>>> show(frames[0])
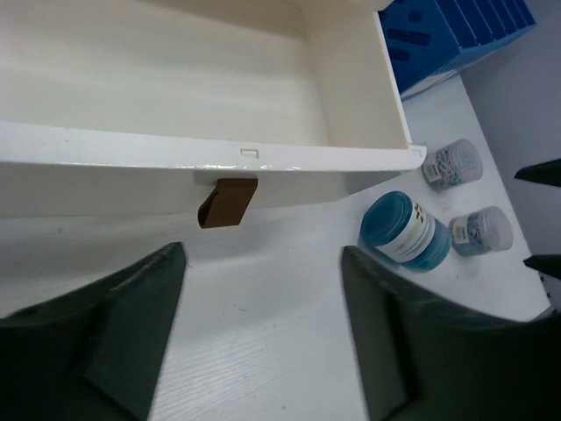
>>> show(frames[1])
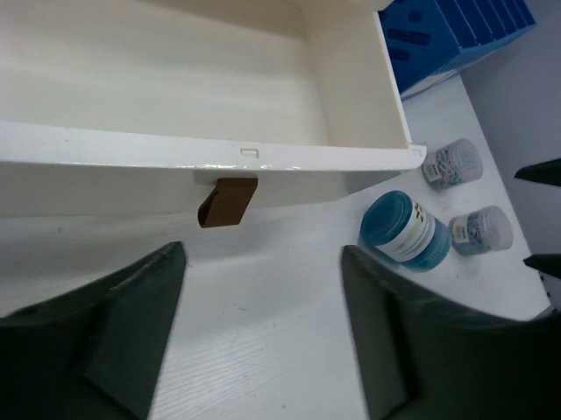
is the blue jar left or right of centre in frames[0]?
right
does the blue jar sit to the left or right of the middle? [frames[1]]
right
